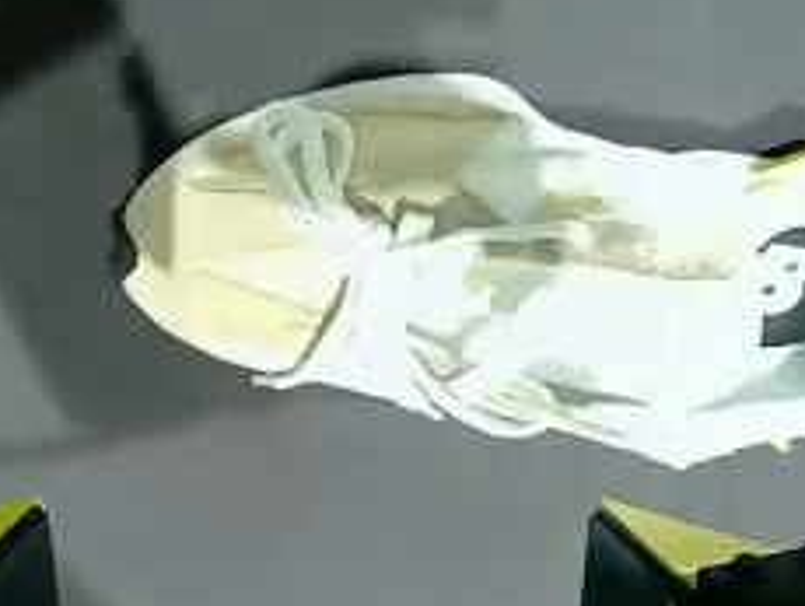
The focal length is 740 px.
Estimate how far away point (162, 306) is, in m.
0.237
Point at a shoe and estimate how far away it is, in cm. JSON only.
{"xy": [414, 243], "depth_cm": 19.9}
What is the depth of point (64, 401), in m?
0.308
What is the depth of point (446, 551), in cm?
31.9
